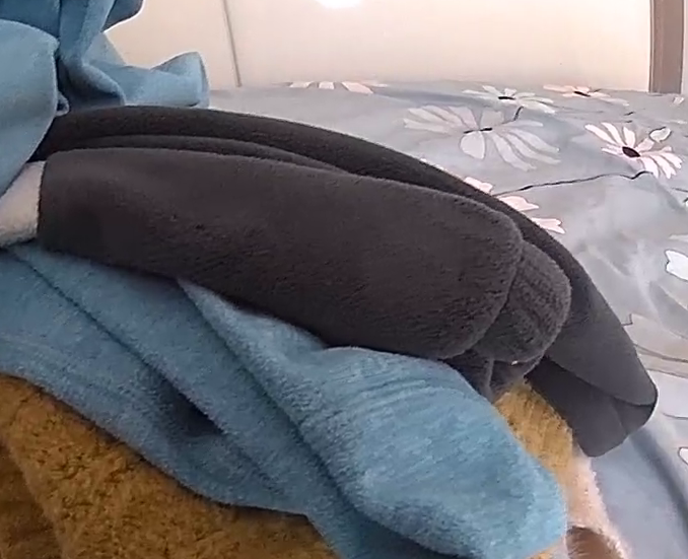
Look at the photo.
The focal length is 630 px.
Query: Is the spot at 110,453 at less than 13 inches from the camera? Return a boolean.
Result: True
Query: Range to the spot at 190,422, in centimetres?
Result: 13.4 centimetres
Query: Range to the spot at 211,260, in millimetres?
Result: 144 millimetres
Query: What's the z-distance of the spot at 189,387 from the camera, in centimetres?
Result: 13.2 centimetres
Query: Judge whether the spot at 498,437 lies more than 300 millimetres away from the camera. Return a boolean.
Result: False
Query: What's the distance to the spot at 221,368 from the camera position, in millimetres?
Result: 134 millimetres
